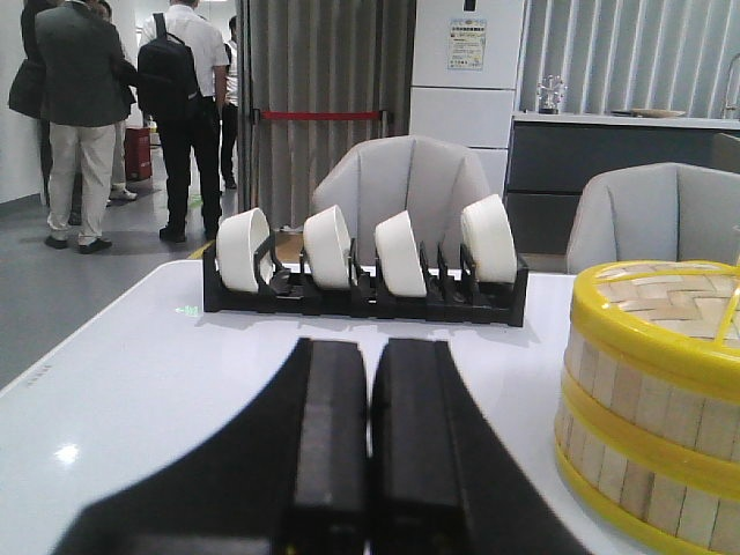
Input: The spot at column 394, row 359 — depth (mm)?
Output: 107 mm
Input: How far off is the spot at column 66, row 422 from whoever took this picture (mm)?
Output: 478 mm
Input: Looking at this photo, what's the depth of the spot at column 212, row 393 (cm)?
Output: 53.3 cm
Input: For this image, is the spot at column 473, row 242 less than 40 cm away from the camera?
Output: no
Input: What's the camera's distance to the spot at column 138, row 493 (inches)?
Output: 2.7 in
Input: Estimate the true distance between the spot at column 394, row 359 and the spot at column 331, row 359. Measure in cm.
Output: 1.2 cm
